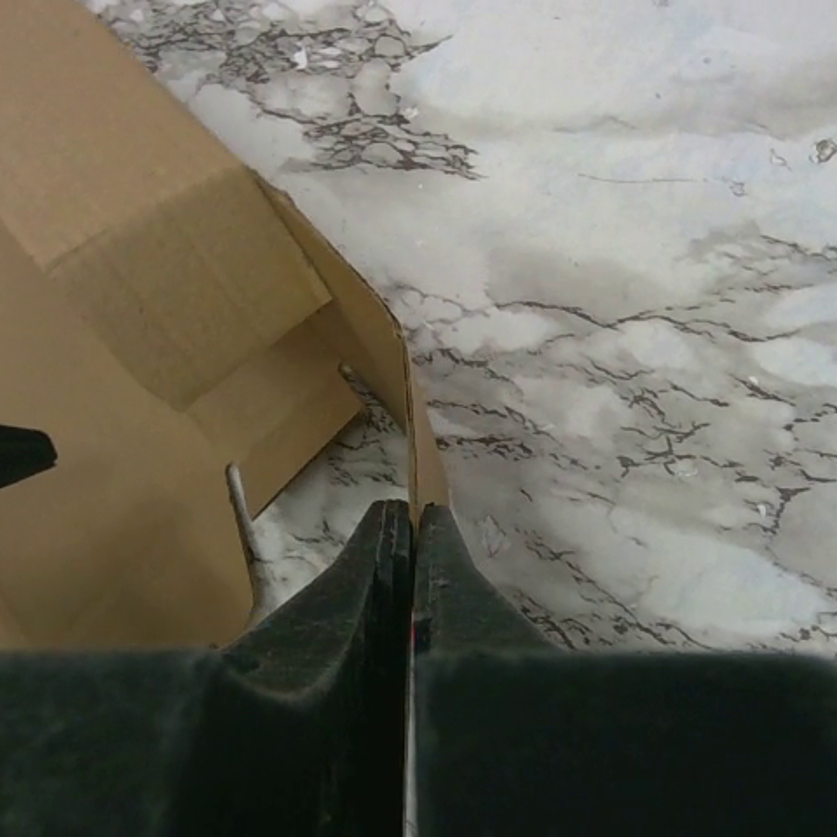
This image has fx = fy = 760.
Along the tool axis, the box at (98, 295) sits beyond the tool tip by 41 mm.
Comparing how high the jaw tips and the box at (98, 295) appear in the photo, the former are lower.
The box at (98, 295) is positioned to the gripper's left.
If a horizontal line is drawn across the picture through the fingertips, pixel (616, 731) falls below it.
